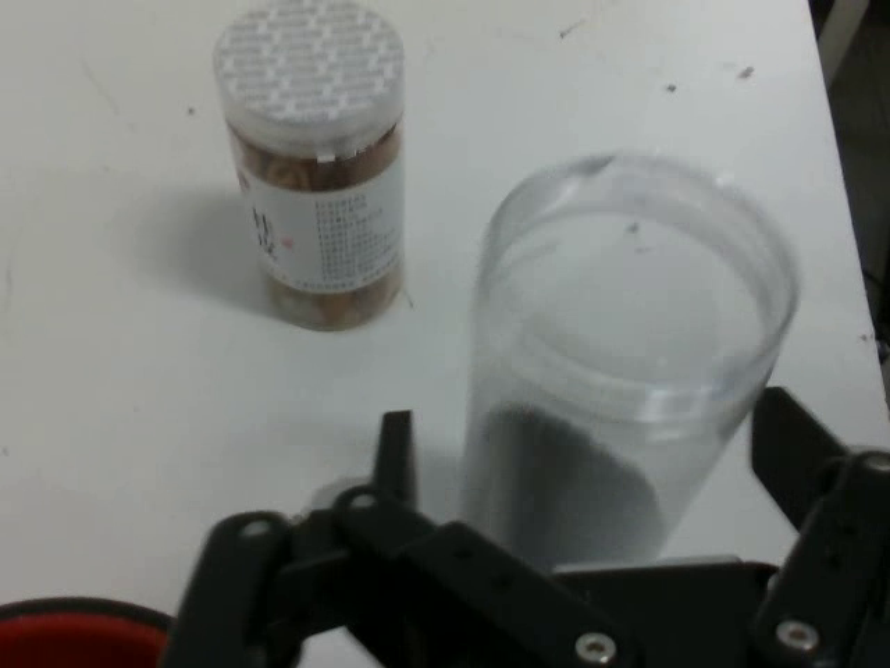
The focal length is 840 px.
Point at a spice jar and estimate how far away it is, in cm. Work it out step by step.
Pixel: (310, 82)
Opposite edges: (235, 164), (402, 164)
Size in the image = 402 - 235 = 167 px
Physical size ≈ 5.9 cm
Distance from the camera = focal length · physical size / size in the image = 840 · 5.9 / 167 = 29.7 cm
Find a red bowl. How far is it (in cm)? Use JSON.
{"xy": [45, 632], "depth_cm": 23.4}
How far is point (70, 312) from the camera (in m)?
0.362
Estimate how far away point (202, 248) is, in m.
0.385
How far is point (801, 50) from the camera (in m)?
0.483
